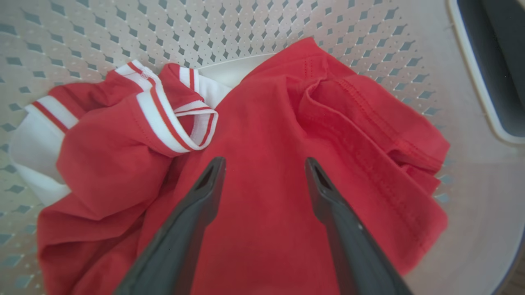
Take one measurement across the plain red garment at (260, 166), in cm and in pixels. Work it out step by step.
Actual span ≈ 22.7 cm
Edges: (58, 166), (440, 166)
Span in pixels = 440 − 58 = 382 px
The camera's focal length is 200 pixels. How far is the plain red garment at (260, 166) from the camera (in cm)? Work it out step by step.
Depth = focal length × actual span / span in pixels = 200 × 22.7 / 382 = 11.9 cm
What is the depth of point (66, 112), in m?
0.123
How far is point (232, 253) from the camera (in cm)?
10.9
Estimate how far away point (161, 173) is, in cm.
13.6
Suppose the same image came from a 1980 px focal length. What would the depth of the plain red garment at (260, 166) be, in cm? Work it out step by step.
Depth = focal length × actual span / span in pixels = 1980 × 22.7 / 382 = 117.7 cm
